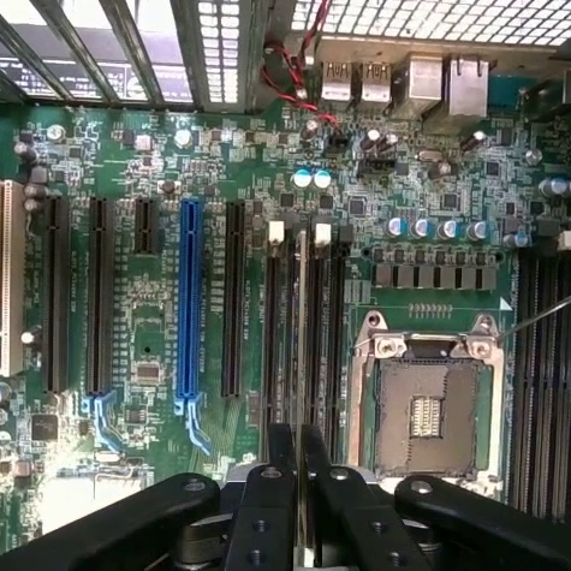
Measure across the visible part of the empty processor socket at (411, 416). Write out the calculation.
Physical size ≈ 4.8 cm
Endpoints: (378, 415), (474, 420)
Size in pixels = √((474 − 378)² + (420 − 415)²) = 96 px
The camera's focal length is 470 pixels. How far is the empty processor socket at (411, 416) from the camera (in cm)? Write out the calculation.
Distance = focal length × physical size / size in pixels = 470 × 4.8 / 96 = 23.5 cm
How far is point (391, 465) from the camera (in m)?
0.228
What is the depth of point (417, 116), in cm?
22.1
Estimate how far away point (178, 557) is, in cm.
9.4
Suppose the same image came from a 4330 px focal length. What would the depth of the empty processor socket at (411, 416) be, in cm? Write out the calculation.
Distance = focal length × physical size / size in pixels = 4330 × 4.8 / 96 = 216.5 cm
